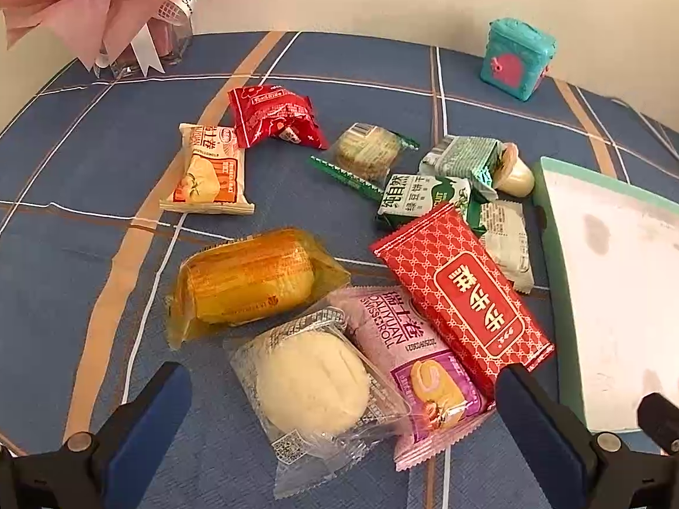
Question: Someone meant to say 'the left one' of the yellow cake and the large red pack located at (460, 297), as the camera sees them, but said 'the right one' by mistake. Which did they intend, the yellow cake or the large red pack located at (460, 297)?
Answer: The yellow cake

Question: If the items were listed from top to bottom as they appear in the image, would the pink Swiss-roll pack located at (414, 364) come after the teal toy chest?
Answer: Yes

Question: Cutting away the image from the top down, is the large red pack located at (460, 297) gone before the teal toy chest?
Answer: No

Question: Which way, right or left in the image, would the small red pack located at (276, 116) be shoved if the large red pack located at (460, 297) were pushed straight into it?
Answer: Left

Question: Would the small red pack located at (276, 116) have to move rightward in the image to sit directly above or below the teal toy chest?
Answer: Yes

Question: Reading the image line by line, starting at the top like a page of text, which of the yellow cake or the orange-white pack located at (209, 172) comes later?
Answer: The yellow cake

